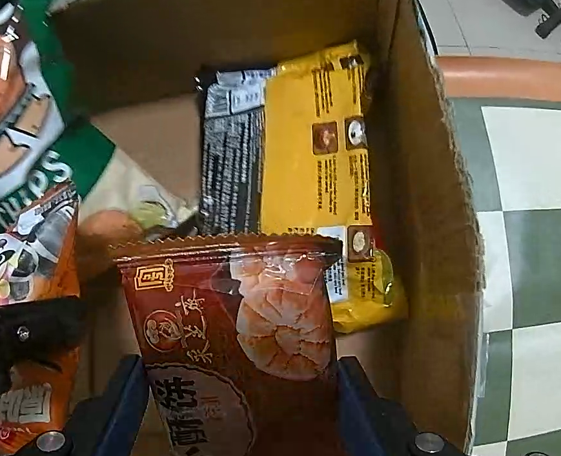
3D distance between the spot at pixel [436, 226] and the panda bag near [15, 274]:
16.5 cm
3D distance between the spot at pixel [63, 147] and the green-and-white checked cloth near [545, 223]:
28.8 cm
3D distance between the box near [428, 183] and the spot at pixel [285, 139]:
7.8 cm
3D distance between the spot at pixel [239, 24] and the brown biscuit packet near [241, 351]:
18.3 cm
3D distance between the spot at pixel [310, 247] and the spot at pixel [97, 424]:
6.4 cm
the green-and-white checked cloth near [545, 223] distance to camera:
22.6 cm
